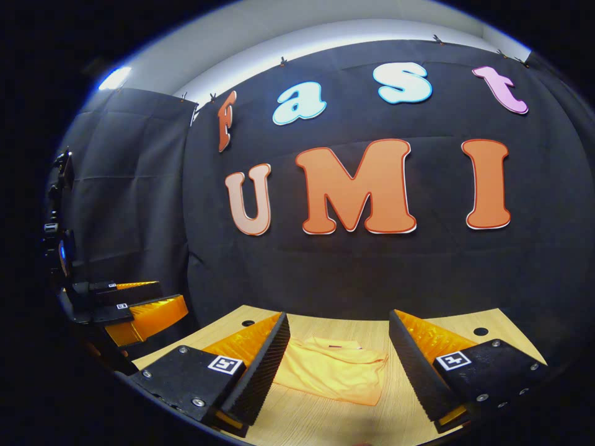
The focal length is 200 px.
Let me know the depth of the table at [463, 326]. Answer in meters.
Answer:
0.390 meters.
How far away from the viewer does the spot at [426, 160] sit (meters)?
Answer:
0.467 meters.
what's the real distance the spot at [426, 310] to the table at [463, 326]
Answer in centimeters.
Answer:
15.9 centimeters.
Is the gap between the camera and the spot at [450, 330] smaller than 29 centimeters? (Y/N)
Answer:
N.
